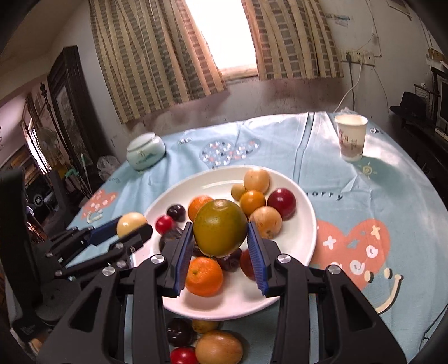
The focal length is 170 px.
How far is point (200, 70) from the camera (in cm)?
80.2
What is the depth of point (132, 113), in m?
1.04
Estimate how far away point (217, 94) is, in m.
0.97
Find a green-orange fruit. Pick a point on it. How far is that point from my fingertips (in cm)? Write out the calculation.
Where the fingertips would meet: pixel (223, 230), depth ≈ 12.9 cm
Green-orange fruit: pixel (220, 227), depth ≈ 10.4 cm
Ahead = object depth − fingertip depth = 10.4 − 12.9 = -2.5 cm
Right of the fingertips ≈ -0.2 cm
Down from the fingertips ≈ -0.9 cm
Straight-line distance = √(ahead² + right² + down²) = √((-2.5)² + (-0.2)² + (-0.9)²) = 2.7 cm
